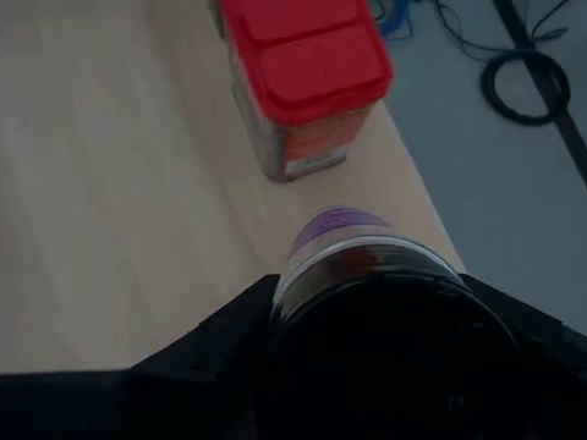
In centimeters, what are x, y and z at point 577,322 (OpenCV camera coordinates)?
(87.2, 31.4, 113.5)

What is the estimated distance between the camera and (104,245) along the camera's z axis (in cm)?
19.3

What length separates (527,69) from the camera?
1278mm

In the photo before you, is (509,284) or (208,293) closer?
(208,293)

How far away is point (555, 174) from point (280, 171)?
4.427 ft

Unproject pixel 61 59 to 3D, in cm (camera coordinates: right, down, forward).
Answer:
(-11.4, -8.0, 20.7)

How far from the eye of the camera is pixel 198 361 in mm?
62

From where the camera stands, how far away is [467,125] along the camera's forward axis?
4.018 feet

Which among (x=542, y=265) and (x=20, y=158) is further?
(x=542, y=265)

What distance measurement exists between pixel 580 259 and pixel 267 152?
1364mm

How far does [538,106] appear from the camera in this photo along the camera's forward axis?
1255mm

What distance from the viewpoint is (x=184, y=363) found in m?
0.061

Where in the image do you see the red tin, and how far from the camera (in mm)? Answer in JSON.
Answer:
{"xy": [301, 73], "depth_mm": 125}

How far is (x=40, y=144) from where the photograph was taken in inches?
7.84

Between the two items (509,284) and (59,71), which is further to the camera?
(509,284)

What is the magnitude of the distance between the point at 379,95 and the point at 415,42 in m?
1.308

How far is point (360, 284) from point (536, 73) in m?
1.540

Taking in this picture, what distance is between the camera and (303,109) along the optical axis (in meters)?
0.127
